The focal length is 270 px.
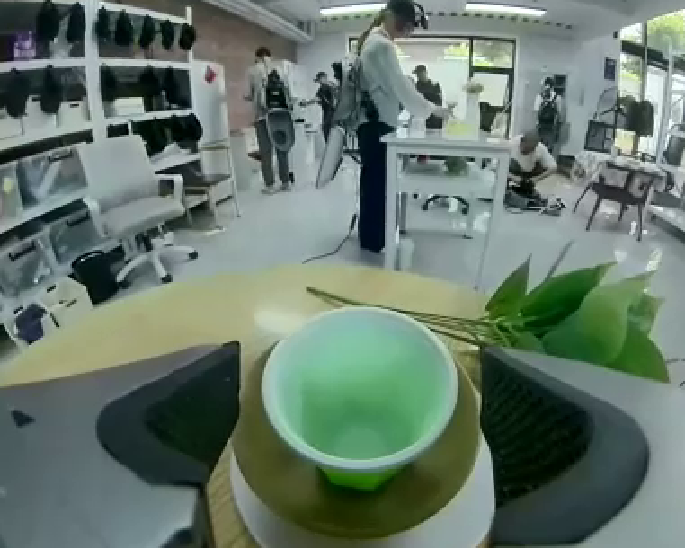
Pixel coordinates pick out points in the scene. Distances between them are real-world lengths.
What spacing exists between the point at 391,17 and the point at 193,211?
8.124 feet

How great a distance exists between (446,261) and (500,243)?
0.523 metres

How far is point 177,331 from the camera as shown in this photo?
9.61 inches

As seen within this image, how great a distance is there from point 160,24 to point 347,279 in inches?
104.25

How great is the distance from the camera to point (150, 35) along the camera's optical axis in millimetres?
1313

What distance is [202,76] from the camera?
2.017 metres

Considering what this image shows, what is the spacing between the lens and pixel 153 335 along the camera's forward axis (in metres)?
0.239

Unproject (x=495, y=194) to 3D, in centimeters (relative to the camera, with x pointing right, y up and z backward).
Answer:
(67.7, 33.0, -105.5)

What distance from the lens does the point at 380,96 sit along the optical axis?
1216 mm

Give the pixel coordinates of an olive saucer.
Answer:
[265, 478]

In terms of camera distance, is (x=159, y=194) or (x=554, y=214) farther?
(x=554, y=214)

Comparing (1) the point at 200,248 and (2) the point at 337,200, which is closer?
(1) the point at 200,248

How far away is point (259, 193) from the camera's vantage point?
303.1 cm

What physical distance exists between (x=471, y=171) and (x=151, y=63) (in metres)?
2.425

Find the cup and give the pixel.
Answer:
[356, 394]

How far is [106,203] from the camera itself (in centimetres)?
136.0

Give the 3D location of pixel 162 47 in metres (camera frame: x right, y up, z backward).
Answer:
(-1.548, 1.774, -1.527)

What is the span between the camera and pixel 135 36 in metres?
1.265

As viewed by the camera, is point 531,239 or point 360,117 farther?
point 531,239
